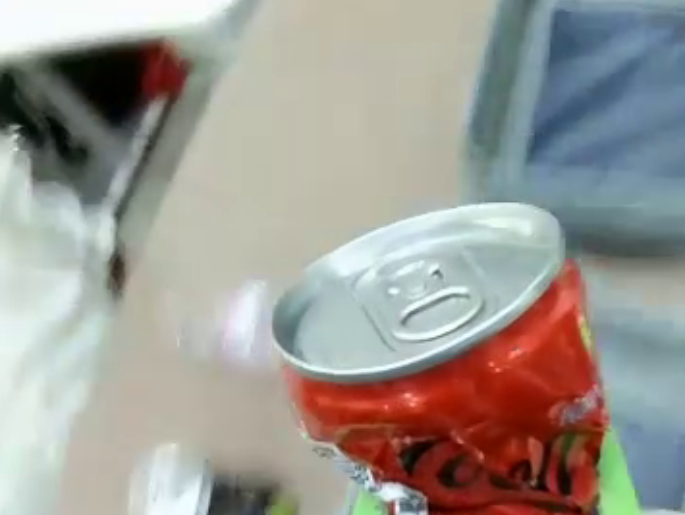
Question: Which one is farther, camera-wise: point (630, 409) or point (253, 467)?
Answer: point (253, 467)

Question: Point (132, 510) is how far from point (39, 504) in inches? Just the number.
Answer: 4.3

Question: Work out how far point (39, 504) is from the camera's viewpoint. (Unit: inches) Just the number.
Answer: 22.2

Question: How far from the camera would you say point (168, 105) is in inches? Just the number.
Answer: 81.5

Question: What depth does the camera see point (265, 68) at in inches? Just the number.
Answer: 27.7

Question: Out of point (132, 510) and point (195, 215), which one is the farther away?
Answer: point (195, 215)

